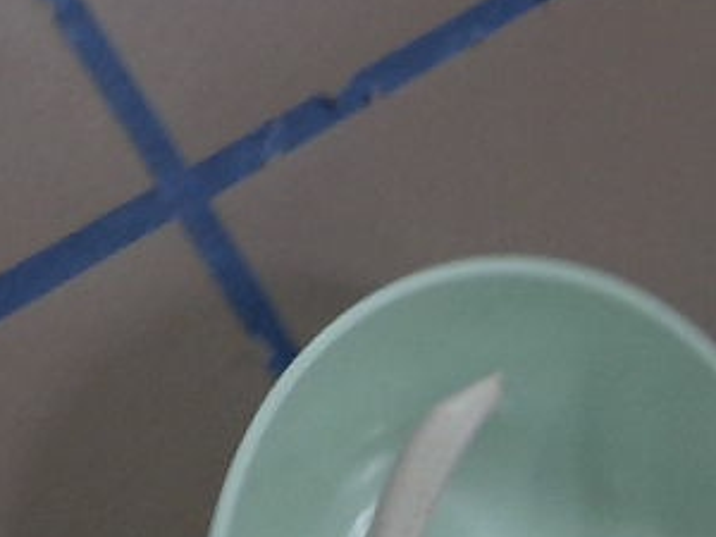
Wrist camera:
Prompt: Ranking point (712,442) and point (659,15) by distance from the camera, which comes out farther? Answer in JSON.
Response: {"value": "point (659,15)"}

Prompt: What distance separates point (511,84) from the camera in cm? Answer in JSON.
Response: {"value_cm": 31.1}

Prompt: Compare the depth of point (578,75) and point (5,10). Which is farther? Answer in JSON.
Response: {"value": "point (578,75)"}

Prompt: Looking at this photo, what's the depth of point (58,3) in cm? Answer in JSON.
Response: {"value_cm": 27.8}

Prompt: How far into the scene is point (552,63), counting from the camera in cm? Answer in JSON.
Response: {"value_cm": 31.6}

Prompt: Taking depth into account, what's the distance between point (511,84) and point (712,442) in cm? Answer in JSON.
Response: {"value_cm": 10.7}

